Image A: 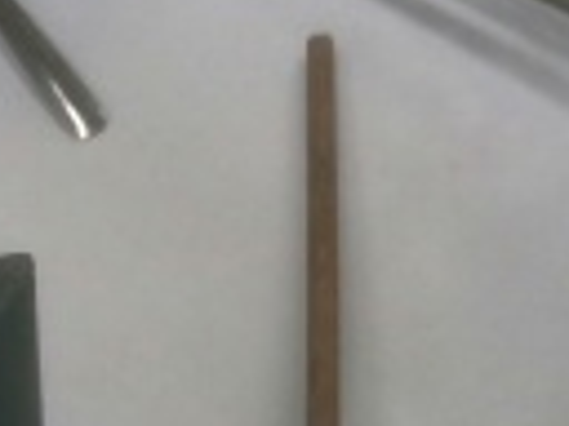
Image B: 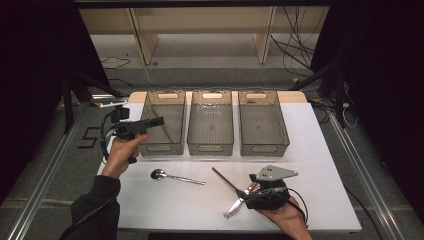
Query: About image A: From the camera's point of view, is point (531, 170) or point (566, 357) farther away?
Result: Point (531, 170).
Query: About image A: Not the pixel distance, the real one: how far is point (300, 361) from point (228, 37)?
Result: Around 9.6 centimeters.
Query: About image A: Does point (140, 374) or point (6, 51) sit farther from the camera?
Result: Point (6, 51).
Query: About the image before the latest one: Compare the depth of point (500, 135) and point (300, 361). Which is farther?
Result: Point (500, 135).
